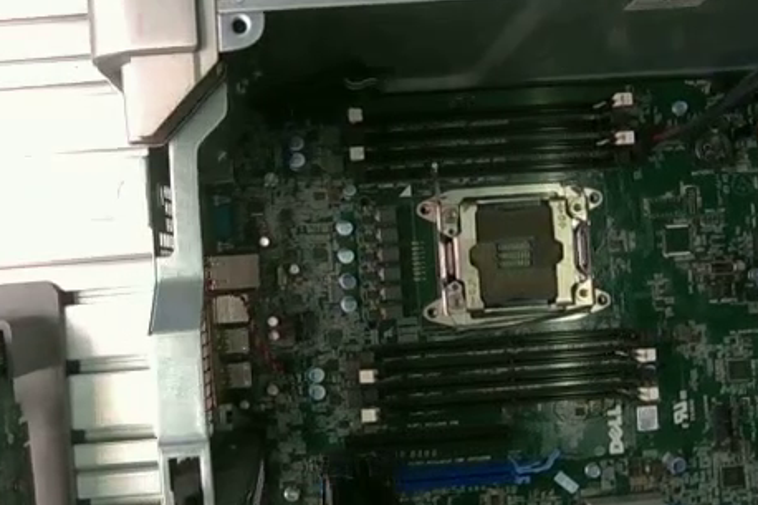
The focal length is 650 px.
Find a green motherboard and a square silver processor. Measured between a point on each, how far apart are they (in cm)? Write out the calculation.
Green motherboard: at (604, 418), depth ~ 35.6 cm
Square silver processor: at (512, 242), depth ~ 35.4 cm
Gap in the image plane ~ 10.9 cm
Depth gap = 35.6 - 35.4 = 0.2 cm
Distance = sqrt(gap in the image plane**2 + depth gap**2) = sqrt(10.9**2 + 0.2**2) = 10.9 cm
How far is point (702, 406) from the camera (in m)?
0.357
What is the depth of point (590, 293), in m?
0.354
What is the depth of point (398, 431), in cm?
35.3
